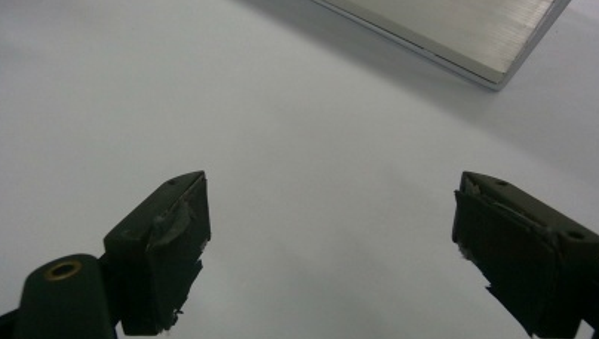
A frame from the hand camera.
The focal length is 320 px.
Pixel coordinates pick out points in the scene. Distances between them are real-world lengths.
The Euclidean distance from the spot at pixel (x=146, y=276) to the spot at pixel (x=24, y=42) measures 28.4 cm.
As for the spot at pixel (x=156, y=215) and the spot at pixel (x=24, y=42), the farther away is the spot at pixel (x=24, y=42).
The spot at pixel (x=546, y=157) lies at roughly 20.9 cm from the camera.
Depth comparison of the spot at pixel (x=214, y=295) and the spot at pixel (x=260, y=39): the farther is the spot at pixel (x=260, y=39).
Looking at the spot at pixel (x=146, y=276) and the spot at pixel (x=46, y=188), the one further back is the spot at pixel (x=46, y=188).
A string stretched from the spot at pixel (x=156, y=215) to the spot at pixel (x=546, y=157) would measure 23.8 cm.
